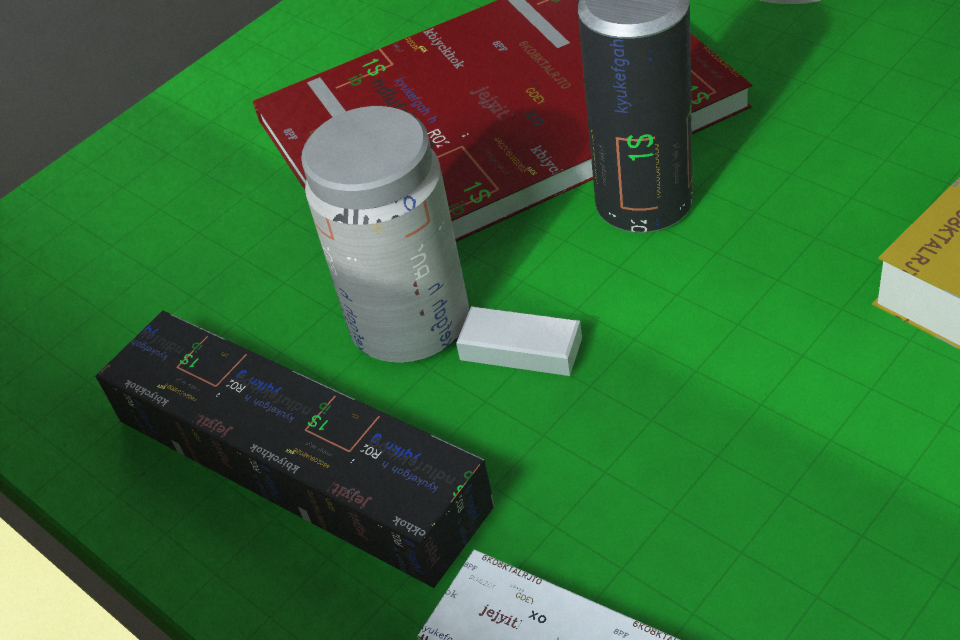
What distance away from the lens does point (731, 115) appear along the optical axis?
0.74 metres

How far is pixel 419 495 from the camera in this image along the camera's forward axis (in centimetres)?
54.6

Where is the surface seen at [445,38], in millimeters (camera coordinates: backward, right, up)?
(-807, -22, 178)

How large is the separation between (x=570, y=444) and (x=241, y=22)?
0.70 m

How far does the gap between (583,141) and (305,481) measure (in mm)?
272

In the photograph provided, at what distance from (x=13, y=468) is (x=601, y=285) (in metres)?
0.31

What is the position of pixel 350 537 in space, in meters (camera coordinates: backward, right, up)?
(-0.572, -0.058, -0.097)

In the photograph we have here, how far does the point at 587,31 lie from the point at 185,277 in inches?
10.50

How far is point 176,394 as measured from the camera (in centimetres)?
60.4

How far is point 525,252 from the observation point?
0.69 meters

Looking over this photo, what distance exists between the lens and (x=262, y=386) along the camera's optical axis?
0.60 metres

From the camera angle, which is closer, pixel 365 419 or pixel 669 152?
pixel 365 419

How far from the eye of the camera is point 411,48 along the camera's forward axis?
2.639 feet

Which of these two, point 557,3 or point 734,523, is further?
point 557,3

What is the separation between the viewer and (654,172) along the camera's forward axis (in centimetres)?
65.2

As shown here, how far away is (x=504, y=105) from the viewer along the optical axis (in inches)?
29.63
